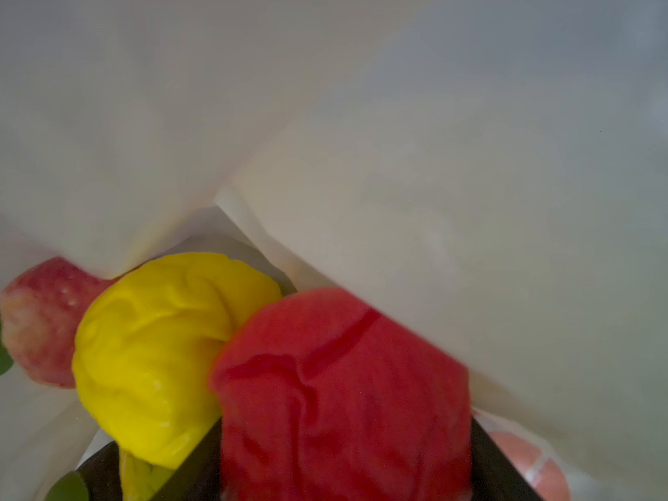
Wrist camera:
* **depth reading for the strawberry located at (40, 322):** 0.123 metres
* **deeper object, the red fruit located at (345, 368) vs the surface at (523, 147):** The surface at (523, 147)
* **true distance the strawberry located at (40, 322) to the yellow fruit located at (154, 353):** 0.073 metres
